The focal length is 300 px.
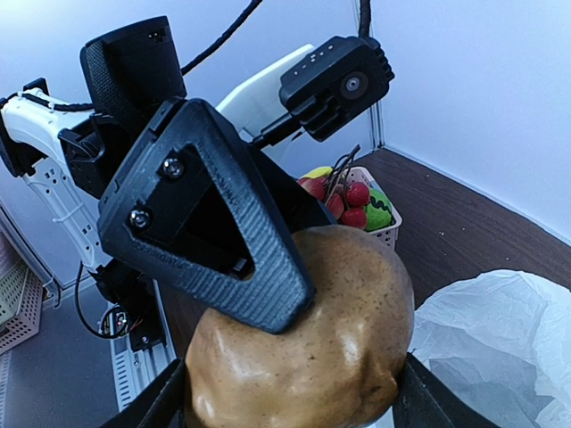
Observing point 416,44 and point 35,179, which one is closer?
point 35,179

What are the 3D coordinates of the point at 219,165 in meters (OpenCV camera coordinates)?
(-0.022, -0.014, 0.091)

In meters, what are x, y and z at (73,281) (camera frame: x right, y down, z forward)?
(-0.560, 0.178, 0.631)

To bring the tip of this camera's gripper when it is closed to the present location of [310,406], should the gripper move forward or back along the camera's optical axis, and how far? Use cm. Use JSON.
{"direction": "back", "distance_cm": 2.5}

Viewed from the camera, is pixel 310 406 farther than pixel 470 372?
No

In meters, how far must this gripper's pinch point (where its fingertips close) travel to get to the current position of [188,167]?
0.08

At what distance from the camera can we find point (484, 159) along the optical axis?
57.4 cm

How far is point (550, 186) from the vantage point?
17.41 inches

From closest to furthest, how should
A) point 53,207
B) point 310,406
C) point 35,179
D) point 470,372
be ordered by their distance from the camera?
1. point 310,406
2. point 470,372
3. point 35,179
4. point 53,207

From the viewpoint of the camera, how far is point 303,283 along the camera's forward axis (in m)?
0.07

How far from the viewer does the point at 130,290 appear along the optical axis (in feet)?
1.56

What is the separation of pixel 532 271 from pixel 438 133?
404 millimetres

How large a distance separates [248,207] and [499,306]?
0.834 feet

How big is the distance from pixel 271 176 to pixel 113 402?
0.49 m

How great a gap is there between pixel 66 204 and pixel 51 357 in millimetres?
374

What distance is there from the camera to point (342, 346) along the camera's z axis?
2.79 inches

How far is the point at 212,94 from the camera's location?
0.62m

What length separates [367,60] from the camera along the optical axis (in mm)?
124

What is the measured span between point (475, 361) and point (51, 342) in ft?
2.56

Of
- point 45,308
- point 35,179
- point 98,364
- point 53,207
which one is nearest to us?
point 35,179

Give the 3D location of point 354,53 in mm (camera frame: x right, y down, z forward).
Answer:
(29, -71, 120)

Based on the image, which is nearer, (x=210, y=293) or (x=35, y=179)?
(x=210, y=293)

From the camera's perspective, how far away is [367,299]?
7.8 centimetres

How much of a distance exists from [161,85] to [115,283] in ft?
1.30

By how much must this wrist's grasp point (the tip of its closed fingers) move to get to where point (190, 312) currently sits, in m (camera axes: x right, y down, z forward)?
(-0.182, 0.127, 0.417)

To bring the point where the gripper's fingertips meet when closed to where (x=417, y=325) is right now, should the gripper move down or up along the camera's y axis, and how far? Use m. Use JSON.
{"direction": "down", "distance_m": 0.047}

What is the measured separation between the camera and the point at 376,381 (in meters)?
0.07
